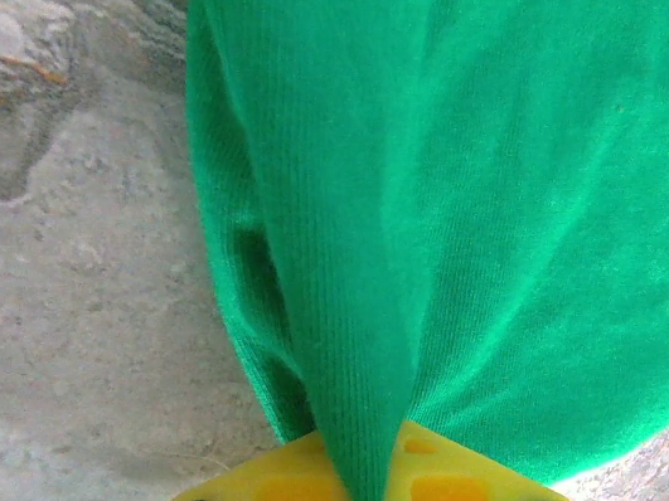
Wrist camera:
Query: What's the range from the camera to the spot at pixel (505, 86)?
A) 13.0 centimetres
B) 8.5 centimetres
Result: B) 8.5 centimetres
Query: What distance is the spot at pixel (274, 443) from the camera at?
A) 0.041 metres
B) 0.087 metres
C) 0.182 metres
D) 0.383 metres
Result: B) 0.087 metres
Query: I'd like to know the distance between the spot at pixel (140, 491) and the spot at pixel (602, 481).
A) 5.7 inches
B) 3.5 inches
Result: A) 5.7 inches
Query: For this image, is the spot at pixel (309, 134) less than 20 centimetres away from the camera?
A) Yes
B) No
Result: A) Yes
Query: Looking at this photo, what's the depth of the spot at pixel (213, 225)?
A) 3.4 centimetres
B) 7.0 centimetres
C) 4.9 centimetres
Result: B) 7.0 centimetres
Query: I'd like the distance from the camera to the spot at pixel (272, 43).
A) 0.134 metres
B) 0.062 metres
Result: B) 0.062 metres
